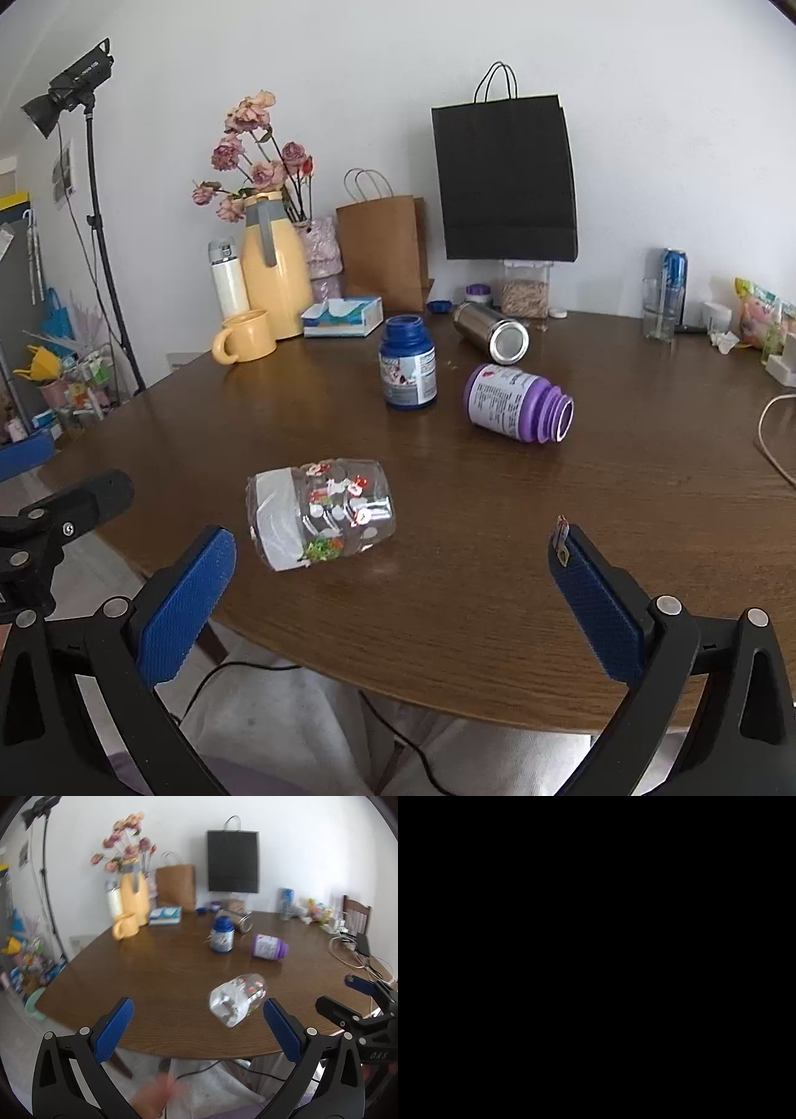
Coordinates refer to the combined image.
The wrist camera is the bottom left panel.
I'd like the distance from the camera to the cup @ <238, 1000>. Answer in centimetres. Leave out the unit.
21.1
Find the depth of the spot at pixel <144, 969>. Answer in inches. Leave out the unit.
14.9
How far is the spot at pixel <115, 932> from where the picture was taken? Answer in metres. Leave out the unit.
0.490
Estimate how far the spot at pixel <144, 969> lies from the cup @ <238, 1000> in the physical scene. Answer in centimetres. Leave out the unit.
25.9
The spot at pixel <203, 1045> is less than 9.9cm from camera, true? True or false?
false
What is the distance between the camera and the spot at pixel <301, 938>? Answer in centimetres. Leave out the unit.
53.2
